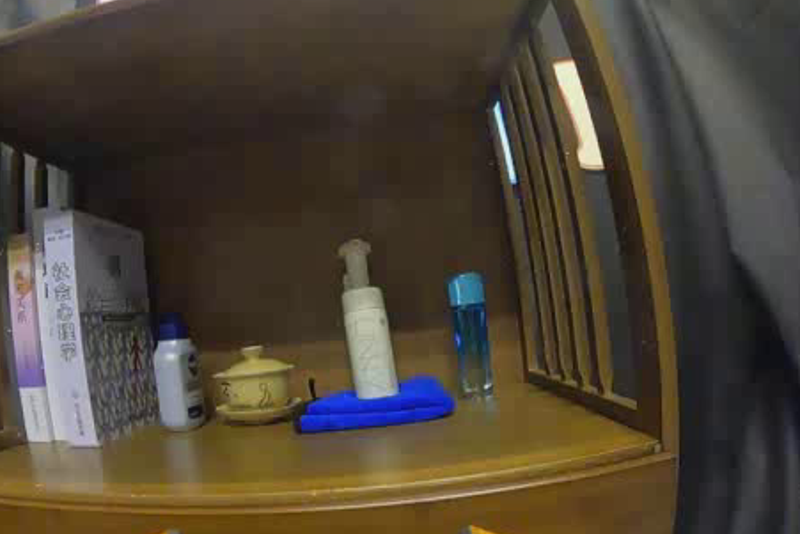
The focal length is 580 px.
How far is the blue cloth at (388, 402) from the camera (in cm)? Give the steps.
Physical size ≈ 13.1 cm
Opposite edges: (302, 414), (448, 394)
Size in the image = √((448 - 302)² + (414 - 394)²) = 147 px
Distance = focal length × physical size / size in the image = 580 × 13.1 / 147 = 51.7 cm
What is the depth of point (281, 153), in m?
0.699
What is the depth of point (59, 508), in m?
0.324
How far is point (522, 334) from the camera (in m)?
0.640
